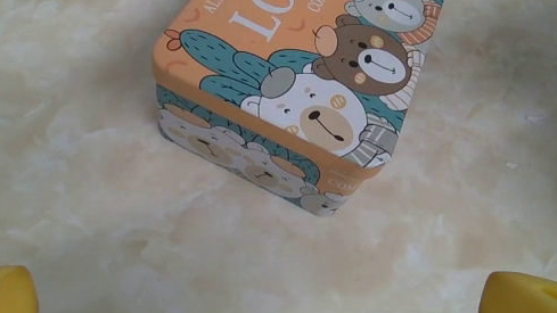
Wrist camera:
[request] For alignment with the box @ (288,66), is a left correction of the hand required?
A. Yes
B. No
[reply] B. No
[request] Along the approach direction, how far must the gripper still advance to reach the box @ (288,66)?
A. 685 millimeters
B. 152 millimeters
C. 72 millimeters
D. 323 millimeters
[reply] B. 152 millimeters
